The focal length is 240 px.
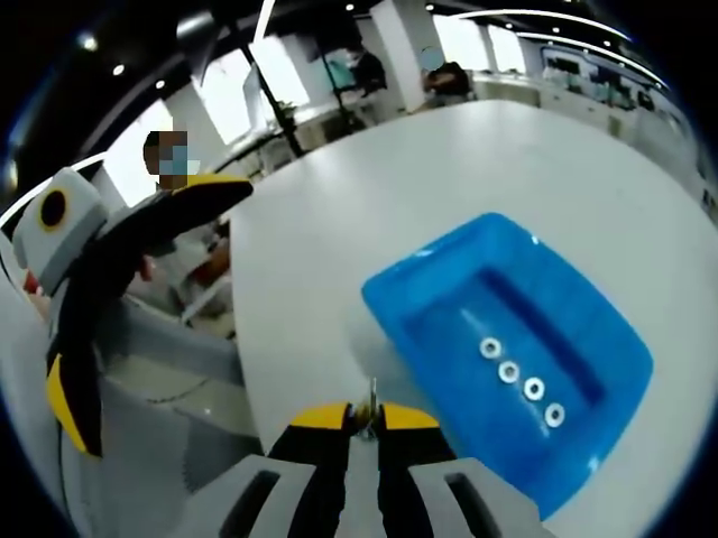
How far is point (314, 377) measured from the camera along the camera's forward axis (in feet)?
0.577

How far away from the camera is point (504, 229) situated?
15.0cm

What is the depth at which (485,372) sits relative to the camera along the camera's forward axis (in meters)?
0.136

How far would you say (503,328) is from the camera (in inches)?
5.88

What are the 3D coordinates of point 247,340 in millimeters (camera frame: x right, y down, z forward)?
(-118, 54, 222)

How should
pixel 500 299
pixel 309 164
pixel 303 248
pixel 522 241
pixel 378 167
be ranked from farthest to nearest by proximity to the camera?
pixel 309 164 > pixel 378 167 > pixel 303 248 > pixel 500 299 > pixel 522 241

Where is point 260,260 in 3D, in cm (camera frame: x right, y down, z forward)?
(-13.9, -3.7, 30.7)

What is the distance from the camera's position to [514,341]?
14.1 cm

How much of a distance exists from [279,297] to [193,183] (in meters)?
0.167

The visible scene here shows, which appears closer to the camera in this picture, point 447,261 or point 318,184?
point 447,261

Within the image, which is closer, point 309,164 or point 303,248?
point 303,248

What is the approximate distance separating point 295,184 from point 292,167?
0.153 meters

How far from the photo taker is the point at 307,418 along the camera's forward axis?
0.081m

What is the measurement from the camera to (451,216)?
9.69 inches

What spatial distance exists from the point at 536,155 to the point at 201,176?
1.590 ft

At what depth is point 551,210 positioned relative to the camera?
0.206 meters

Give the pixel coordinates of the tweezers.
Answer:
(373, 395)
